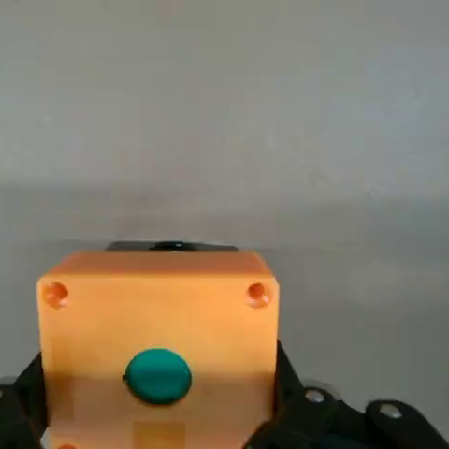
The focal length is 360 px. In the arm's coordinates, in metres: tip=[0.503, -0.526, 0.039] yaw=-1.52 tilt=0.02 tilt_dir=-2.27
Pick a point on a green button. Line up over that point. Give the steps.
Green button: pixel (158, 377)
Spot straight below the gripper: (167, 347)
Gap right in the picture ≈ -0.001 m
Gap up in the picture ≈ 0.008 m, after correcting for the viewing angle (in raw pixels, the point is below the landing spot)
Picture right, in the arm's axes = (cos(yaw), sin(yaw)) = (cos(-1.52), sin(-1.52)) = (0.051, -0.999)
Picture up, in the arm's axes = (-sin(yaw), cos(yaw)) = (0.999, 0.051)
Move = gap right × picture right + gap up × picture up = -0.001 × (0.051, -0.999) + 0.008 × (0.999, 0.051) = (0.008, 0.001) m
New position = tip + move = (0.503, -0.526) + (0.008, 0.001) = (0.511, -0.525) m
Distance to move = √(0.008² + 0.001²) = 0.008 m
Lined up before moving (within 0.02 m)? 0.008 < 0.02, so yes
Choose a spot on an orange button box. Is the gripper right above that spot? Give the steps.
Orange button box: pixel (158, 327)
Spot straight below the gripper: (167, 347)
Gap right in the picture ≈ -0.001 m
Gap up in the picture ≈ 0.025 m
Picture right, in the arm's axes = (cos(yaw), sin(yaw)) = (cos(-1.52), sin(-1.52)) = (0.051, -0.999)
Picture up, in the arm's axes = (-sin(yaw), cos(yaw)) = (0.999, 0.051)
Move = gap right × picture right + gap up × picture up = -0.001 × (0.051, -0.999) + 0.025 × (0.999, 0.051) = (0.025, 0.002) m
New position = tip + move = (0.503, -0.526) + (0.025, 0.002) = (0.528, -0.524) m
Distance to move = √(0.025² + 0.002²) = 0.025 m
Lined up (within 0.02 m)? 0.025 ≥ 0.02, so no
